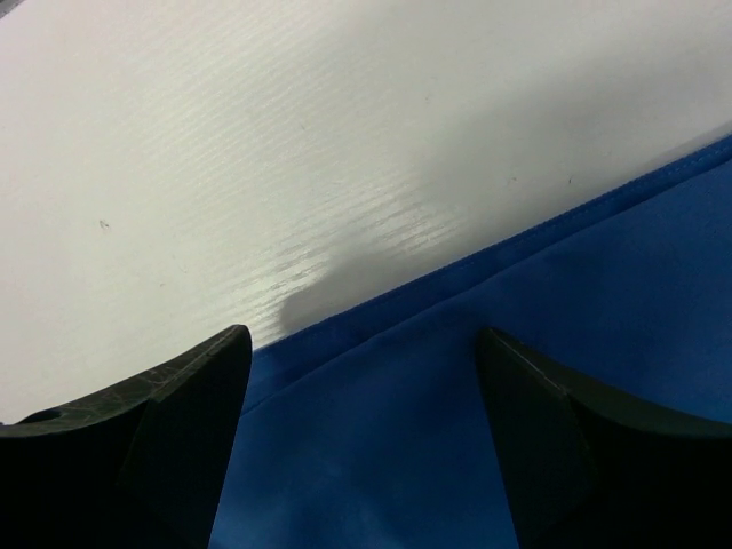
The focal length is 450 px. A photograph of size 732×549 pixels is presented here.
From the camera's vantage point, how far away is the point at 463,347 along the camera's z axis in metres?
0.145

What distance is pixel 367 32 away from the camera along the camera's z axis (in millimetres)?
148

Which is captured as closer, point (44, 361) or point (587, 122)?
point (587, 122)

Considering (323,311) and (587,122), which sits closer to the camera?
(587,122)

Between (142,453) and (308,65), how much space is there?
128mm

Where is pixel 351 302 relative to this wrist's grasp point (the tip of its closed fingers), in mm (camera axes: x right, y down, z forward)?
(-1, -8, 9)

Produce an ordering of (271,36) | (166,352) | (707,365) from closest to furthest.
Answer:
(707,365) < (271,36) < (166,352)

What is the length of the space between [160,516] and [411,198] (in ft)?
0.364

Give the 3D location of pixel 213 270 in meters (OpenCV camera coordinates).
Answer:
(-0.056, -0.001, 0.168)

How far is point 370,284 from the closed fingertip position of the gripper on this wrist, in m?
0.017

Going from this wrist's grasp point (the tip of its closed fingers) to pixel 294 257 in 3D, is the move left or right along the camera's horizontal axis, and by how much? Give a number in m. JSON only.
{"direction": "left", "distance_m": 0.022}

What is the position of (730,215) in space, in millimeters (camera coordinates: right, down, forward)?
(103, -16, 125)

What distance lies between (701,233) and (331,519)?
146mm

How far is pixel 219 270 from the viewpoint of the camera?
0.168 m

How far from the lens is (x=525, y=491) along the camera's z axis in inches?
4.01

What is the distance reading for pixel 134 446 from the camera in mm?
77

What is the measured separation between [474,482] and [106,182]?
0.566ft

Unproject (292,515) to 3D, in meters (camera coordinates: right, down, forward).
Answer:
(-0.025, 0.083, 0.154)

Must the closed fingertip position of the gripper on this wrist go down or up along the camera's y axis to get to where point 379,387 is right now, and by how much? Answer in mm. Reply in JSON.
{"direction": "down", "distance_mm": 19}

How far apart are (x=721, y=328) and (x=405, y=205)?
100mm

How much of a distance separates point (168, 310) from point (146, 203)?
0.042m

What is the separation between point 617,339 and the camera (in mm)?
135

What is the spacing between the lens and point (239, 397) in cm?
13.6

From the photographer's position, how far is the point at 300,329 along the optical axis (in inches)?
6.42

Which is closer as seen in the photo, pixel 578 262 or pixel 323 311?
pixel 578 262

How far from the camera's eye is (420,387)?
148mm

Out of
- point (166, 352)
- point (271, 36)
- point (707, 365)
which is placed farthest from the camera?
point (166, 352)
